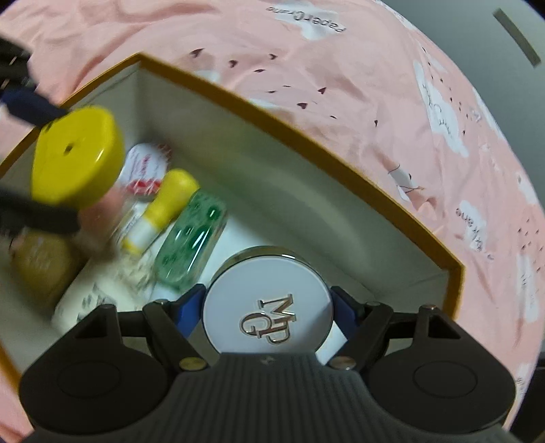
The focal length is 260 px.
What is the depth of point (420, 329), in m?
0.068
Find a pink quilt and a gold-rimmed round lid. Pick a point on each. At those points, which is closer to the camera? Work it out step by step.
Pink quilt: at (347, 71), depth ~ 32.2 cm
Gold-rimmed round lid: at (265, 302), depth ~ 11.3 cm
Comparison: 11.3 < 32.2
Answer: gold-rimmed round lid
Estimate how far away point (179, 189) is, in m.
0.202
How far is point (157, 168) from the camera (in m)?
0.221
